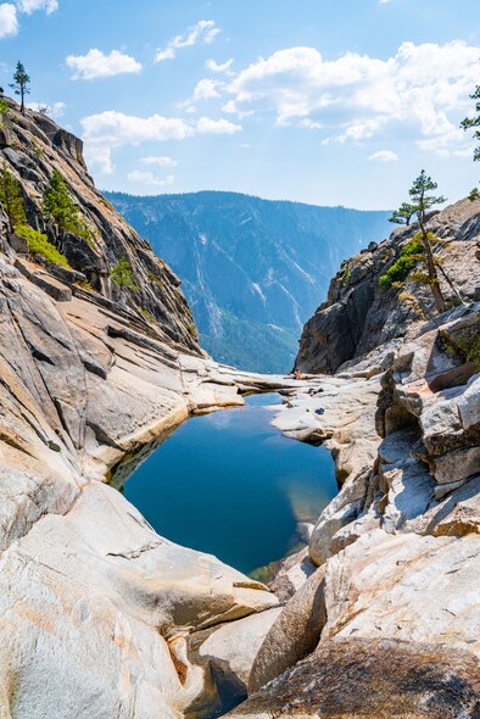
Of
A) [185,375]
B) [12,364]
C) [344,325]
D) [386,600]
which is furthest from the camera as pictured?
[344,325]

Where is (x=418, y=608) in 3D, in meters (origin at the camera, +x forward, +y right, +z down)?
(8.85, 3.38, 4.71)

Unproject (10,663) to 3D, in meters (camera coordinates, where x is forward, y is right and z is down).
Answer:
(10.05, -4.89, 6.47)

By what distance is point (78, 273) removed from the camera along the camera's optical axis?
2342 inches

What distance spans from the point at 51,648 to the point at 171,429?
3334 centimetres

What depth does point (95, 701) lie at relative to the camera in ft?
35.4

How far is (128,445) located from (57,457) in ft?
40.5

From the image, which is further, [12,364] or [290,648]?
[12,364]

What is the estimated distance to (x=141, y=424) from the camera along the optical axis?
1573 inches

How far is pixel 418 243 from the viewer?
5043cm

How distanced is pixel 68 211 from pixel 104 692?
72.7 m

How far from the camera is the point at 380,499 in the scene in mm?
17840

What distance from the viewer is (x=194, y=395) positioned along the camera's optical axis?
169 ft

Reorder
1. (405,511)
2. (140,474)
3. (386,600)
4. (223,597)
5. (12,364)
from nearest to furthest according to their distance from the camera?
(386,600), (405,511), (223,597), (12,364), (140,474)

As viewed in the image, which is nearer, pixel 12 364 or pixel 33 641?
pixel 33 641

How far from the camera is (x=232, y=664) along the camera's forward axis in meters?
15.1

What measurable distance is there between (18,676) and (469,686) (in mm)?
8909

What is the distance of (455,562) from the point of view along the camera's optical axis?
9.86 meters

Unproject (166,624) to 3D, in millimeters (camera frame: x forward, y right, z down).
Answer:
(16713, -2618, 9421)

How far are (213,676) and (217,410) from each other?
37.2 m

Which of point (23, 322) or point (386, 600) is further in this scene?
point (23, 322)

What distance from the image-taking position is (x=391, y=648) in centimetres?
800

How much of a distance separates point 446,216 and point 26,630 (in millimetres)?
78149
